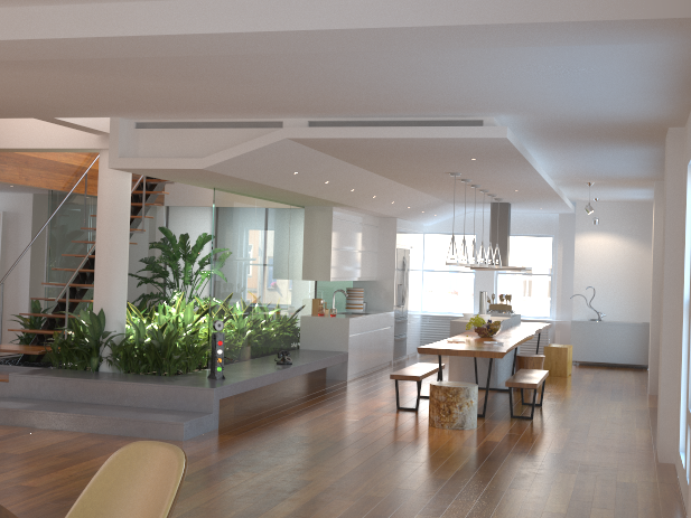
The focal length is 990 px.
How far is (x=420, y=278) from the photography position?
56.5 feet

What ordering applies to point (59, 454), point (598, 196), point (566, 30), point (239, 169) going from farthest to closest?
point (598, 196) > point (239, 169) > point (59, 454) > point (566, 30)

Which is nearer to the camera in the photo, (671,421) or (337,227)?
(671,421)

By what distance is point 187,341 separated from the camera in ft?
33.3

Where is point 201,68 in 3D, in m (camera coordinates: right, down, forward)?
(-0.91, -1.20, 6.24)

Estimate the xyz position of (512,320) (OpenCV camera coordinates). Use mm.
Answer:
(2415, 891, 14365)

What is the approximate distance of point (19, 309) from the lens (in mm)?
13787

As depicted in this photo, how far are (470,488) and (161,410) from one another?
325 cm

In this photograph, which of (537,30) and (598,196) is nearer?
(537,30)

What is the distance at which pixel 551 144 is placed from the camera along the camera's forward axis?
30.7ft

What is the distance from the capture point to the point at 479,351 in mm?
9783

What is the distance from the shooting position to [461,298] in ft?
58.4

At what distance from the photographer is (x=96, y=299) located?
9.87 metres

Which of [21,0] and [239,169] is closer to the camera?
[21,0]

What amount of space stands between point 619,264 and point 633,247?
0.35 meters

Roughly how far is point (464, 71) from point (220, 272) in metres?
5.15

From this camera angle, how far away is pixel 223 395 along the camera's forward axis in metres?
9.00

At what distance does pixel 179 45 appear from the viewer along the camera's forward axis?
205 inches

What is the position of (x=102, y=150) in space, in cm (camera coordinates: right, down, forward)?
(-242, -108, 988)

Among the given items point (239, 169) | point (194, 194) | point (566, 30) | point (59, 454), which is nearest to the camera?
point (566, 30)

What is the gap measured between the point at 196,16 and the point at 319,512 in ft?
9.85

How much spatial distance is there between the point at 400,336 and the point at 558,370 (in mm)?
2666

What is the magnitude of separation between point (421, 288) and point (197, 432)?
9.28 meters
